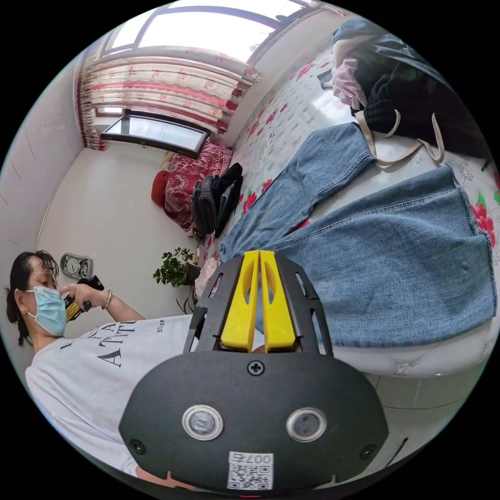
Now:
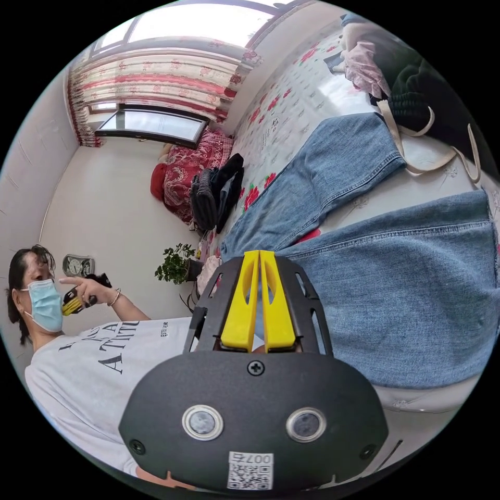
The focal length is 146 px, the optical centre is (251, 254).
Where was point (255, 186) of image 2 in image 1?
[253, 192]
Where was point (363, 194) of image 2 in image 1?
[343, 187]
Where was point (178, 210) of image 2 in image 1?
[178, 216]
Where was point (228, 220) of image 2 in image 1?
[227, 224]
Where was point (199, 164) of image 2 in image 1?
[199, 173]
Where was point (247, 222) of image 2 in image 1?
[246, 223]
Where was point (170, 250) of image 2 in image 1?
[169, 254]
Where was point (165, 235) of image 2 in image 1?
[164, 240]
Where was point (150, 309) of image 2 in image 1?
[146, 310]
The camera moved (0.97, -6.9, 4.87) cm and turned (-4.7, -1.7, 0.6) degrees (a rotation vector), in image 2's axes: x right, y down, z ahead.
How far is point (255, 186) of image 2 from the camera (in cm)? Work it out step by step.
Same point in image 1: (253, 192)
Lens distortion: small
With the camera's turn undone = (253, 192) rotated by (4.7, 1.7, -0.6) degrees = (257, 177)
Disparity in y = 177 - 186 = -9 px, too small to triangulate
Depth ≈ 70.6 cm
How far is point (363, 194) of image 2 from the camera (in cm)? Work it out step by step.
Same point in image 1: (343, 187)
Lens distortion: too large to triangulate
Depth ≈ 22.2 cm
